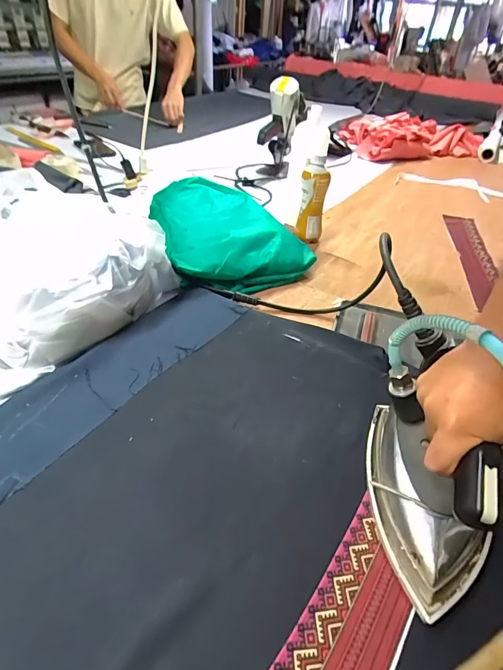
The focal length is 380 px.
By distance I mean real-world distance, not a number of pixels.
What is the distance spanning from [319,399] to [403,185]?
3.230ft

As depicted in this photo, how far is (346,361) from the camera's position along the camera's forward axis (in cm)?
52.1

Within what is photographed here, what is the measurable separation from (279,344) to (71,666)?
15.47 inches

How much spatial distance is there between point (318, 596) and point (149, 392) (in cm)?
28.6

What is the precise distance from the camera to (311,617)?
0.306m

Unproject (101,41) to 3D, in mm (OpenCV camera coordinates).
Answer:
(-644, -1265, 1631)

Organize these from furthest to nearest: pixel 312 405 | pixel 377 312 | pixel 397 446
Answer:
1. pixel 377 312
2. pixel 312 405
3. pixel 397 446

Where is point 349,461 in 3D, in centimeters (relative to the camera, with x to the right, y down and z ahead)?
(10.6, 13.7, 41.2)

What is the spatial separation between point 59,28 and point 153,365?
6.144 feet

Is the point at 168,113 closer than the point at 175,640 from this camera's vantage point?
No

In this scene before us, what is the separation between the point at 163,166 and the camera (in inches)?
42.20

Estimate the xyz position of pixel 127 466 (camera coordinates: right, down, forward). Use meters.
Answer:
(-0.132, 0.140, 0.402)

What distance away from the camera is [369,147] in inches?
54.16

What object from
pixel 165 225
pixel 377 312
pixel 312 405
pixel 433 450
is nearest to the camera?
pixel 433 450

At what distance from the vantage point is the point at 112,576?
325 millimetres

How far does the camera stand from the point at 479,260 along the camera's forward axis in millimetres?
831

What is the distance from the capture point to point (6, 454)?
40.5cm

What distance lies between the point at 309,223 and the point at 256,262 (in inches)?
8.60

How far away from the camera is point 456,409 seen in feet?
0.947

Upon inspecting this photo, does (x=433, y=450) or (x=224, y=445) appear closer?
(x=433, y=450)

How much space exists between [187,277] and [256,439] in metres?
0.330

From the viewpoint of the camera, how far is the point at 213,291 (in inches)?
25.15
